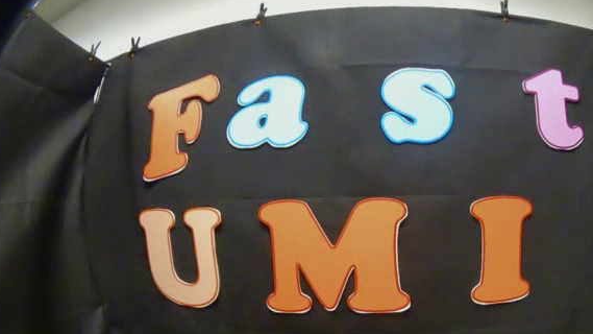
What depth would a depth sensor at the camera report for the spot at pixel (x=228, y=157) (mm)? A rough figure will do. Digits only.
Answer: 901
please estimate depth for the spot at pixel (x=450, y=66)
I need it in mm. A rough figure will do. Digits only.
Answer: 842
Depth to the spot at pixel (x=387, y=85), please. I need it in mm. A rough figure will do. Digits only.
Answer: 859
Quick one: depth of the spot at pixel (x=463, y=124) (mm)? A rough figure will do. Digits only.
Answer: 775
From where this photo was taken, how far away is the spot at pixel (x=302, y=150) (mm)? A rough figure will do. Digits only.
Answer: 849
